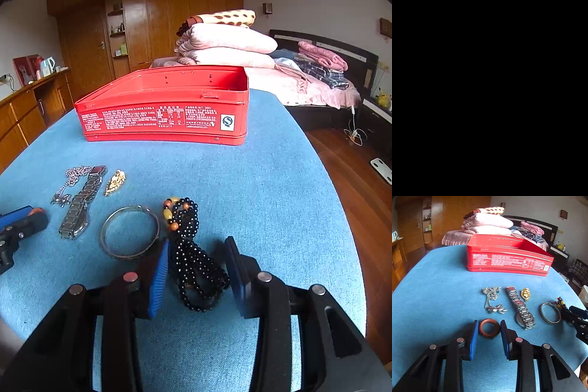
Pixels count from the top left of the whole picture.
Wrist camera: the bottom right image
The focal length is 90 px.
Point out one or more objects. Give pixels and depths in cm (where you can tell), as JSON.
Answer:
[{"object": "silver watch", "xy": [521, 307], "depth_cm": 14.2}, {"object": "silver chain", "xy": [491, 292]}, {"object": "silver bangle", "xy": [550, 315]}, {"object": "red tin box", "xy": [509, 261], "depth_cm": 21.2}, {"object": "counter", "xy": [432, 292], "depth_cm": 16.4}, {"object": "brown ring", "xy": [489, 328]}]

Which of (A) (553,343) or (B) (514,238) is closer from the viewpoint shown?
(A) (553,343)

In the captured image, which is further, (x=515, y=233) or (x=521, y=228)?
(x=521, y=228)

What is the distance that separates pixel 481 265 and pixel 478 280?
0.138ft

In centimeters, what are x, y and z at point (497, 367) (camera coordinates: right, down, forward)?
(0.9, 8.6, 8.4)

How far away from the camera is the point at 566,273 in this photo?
1.57m

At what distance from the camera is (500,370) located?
8.1 cm

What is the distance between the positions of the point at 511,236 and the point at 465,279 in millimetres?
1393

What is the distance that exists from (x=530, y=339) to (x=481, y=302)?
9.9 centimetres

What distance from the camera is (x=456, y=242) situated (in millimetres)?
1278

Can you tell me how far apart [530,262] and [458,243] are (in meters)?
1.35

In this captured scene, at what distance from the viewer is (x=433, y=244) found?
7.871 feet

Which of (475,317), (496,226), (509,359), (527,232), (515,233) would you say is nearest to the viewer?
(509,359)

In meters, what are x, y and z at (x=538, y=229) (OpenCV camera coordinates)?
(0.871, -1.188, 1.216)

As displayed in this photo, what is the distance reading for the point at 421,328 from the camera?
0.11 m

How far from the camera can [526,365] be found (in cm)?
4.2

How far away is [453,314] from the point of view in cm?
13.4

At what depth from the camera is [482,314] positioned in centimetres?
13.9
